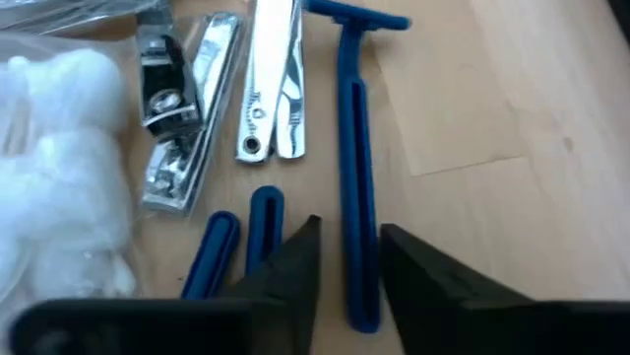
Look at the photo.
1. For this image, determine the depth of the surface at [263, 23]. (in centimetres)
about 9.3 centimetres
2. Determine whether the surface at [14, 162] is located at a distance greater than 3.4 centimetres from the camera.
yes
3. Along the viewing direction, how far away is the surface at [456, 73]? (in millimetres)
about 102 millimetres
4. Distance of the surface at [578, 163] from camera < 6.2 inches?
yes
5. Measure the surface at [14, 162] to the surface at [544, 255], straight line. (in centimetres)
about 14.8 centimetres
